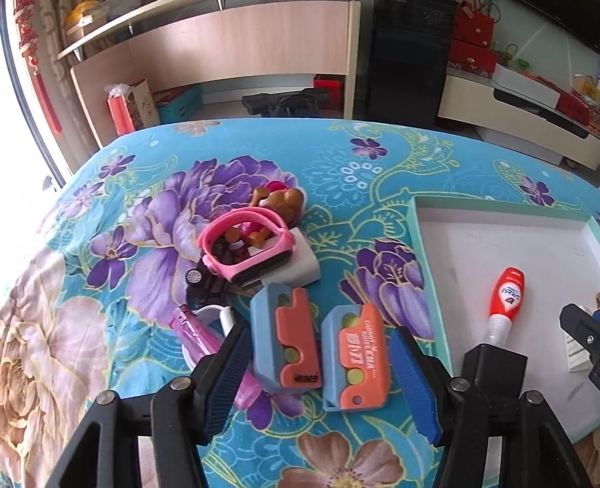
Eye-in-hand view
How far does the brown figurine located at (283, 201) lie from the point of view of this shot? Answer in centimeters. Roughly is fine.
22
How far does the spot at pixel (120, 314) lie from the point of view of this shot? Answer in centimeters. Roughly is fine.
19
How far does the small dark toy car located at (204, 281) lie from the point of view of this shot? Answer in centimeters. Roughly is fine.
18
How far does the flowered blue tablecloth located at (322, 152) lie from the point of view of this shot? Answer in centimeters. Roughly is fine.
31
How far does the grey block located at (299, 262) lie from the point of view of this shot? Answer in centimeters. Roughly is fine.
19
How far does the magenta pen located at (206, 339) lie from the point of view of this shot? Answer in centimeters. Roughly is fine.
15
